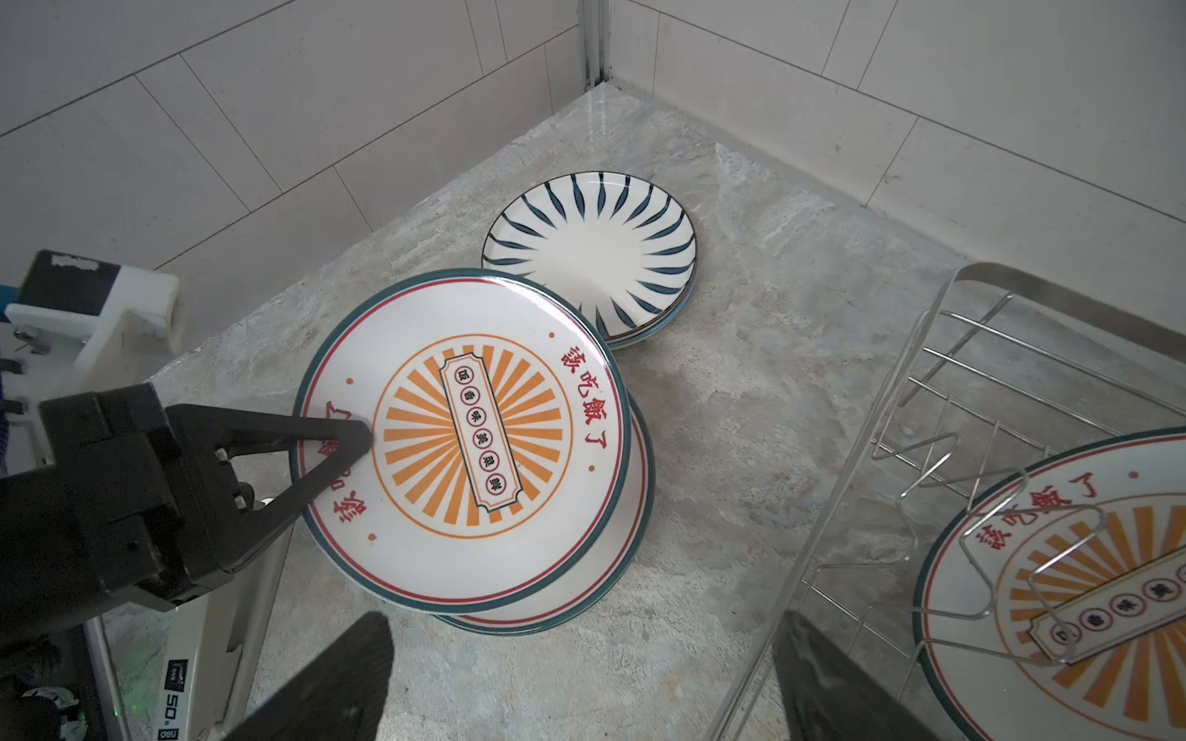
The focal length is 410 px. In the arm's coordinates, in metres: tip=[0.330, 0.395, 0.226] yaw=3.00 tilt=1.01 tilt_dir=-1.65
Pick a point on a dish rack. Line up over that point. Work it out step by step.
Dish rack: at (990, 397)
Going straight down, the gripper lands at: (596, 656)
Gap right in the picture ≈ 0.313 m
Gap up in the picture ≈ 0.161 m
Picture right, in the arm's axes = (cos(yaw), sin(yaw)) = (cos(3.00), sin(3.00)) = (-0.990, 0.141)
Picture up, in the arm's axes = (-sin(yaw), cos(yaw)) = (-0.141, -0.990)
Move = gap right × picture right + gap up × picture up = 0.313 × (-0.990, 0.141) + 0.161 × (-0.141, -0.990) = (-0.333, -0.115) m
Target = tip + move = (0.330, 0.395) + (-0.333, -0.115) = (-0.003, 0.280) m
Length of the move = √((-0.333)² + (-0.115)²) = 0.352 m
Lined up to begin with (within 0.02 m)? 0.352 ≥ 0.02, so no
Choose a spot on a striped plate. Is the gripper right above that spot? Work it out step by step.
Striped plate: at (595, 233)
Going straight down, the gripper lands at: (596, 656)
Gap right in the picture ≈ 0.012 m
Gap up in the picture ≈ 0.340 m
Picture right, in the arm's axes = (cos(yaw), sin(yaw)) = (cos(3.00), sin(3.00)) = (-0.990, 0.141)
Picture up, in the arm's axes = (-sin(yaw), cos(yaw)) = (-0.141, -0.990)
Move = gap right × picture right + gap up × picture up = 0.012 × (-0.990, 0.141) + 0.340 × (-0.141, -0.990) = (-0.060, -0.335) m
Target = tip + move = (0.330, 0.395) + (-0.060, -0.335) = (0.270, 0.060) m
Length of the move = √((-0.060)² + (-0.335)²) = 0.340 m
Lined up (within 0.02 m)? 0.340 ≥ 0.02, so no
